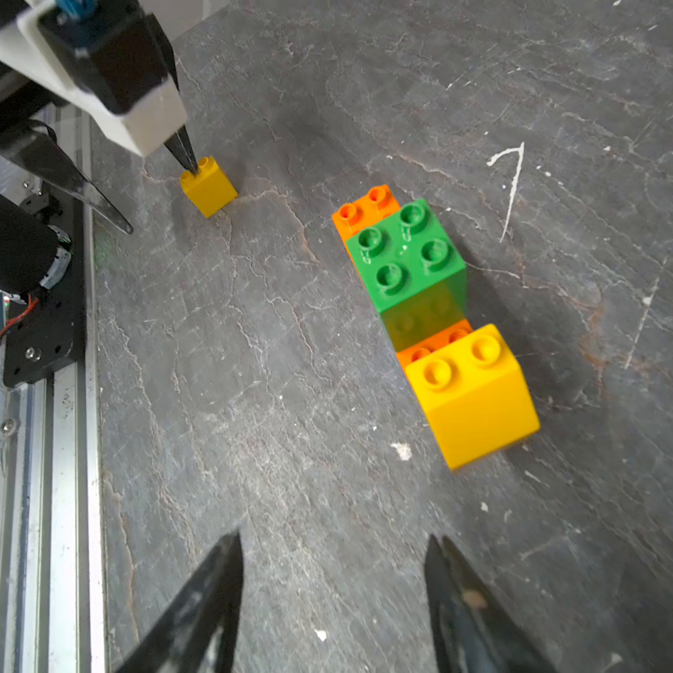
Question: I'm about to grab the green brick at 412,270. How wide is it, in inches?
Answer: 1.2 inches

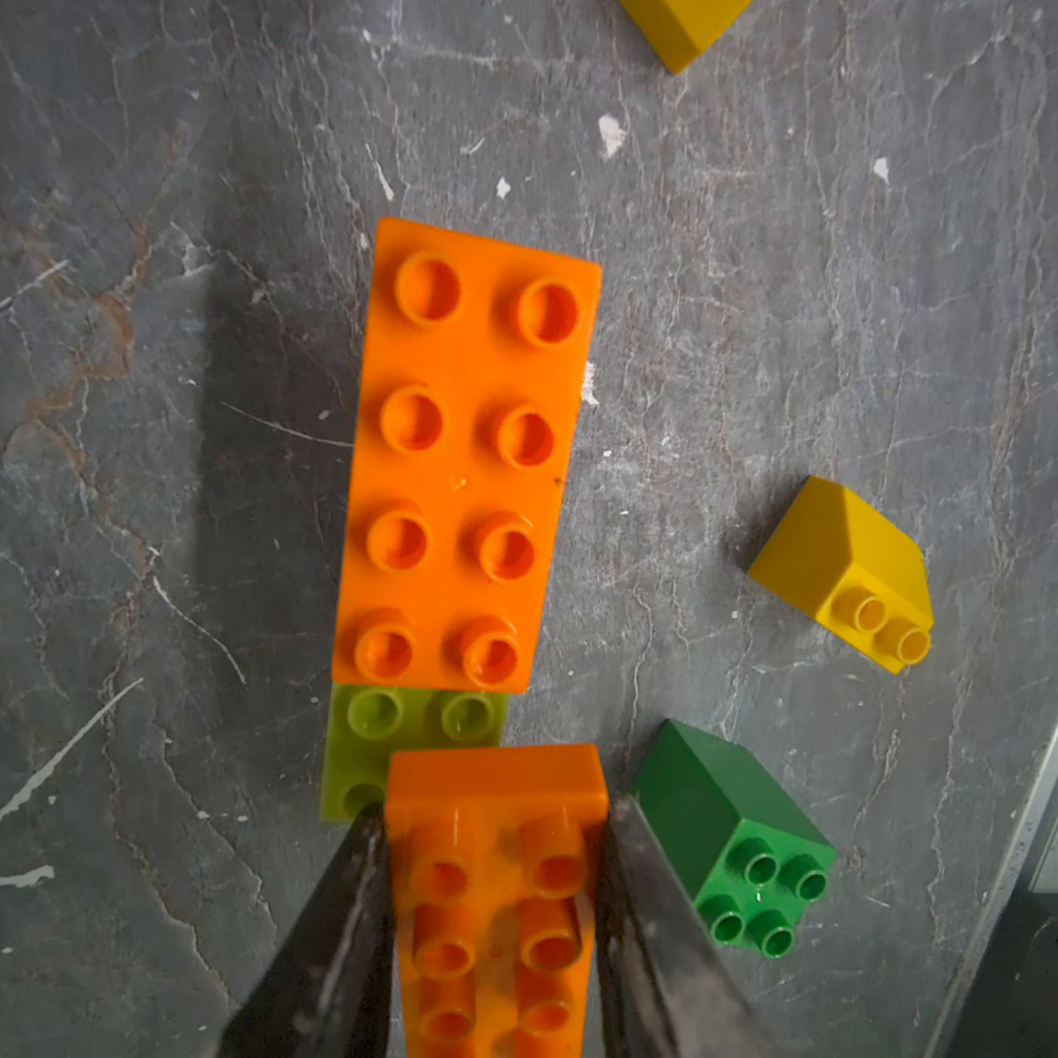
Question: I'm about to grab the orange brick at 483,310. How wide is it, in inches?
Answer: 1.1 inches

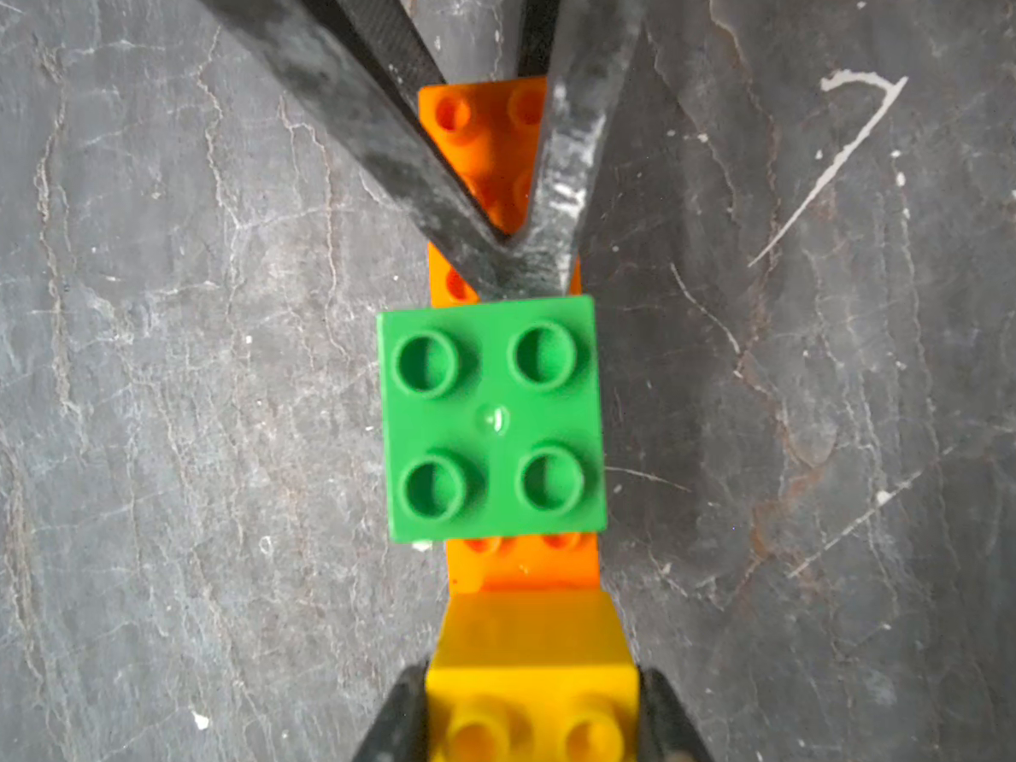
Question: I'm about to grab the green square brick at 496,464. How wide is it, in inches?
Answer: 1.2 inches

